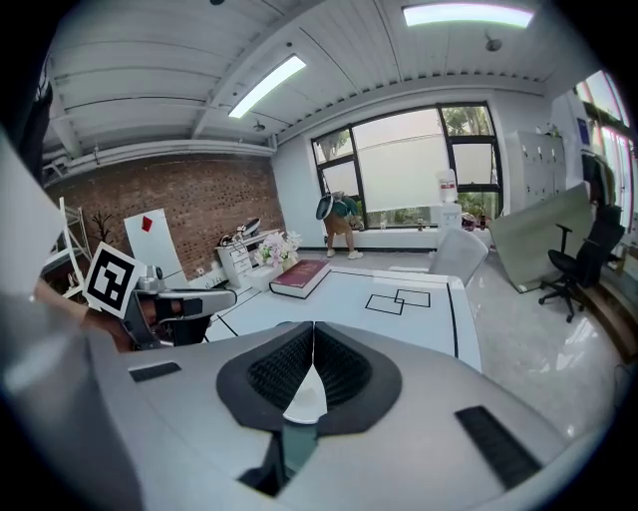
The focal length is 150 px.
i need the depth for pixel [435, 207] Answer: 7.3ft
i need the depth for pixel [334, 133] Answer: 8.8ft
i need the depth for pixel [393, 168] Answer: 7.8ft
i need the depth for pixel [398, 151] Answer: 7.3ft
i need the depth for pixel [263, 117] Answer: 7.1ft
i need the depth for pixel [427, 229] Answer: 7.4ft
Need depth of pixel [188, 281] from the camera. Answer: 6.9ft
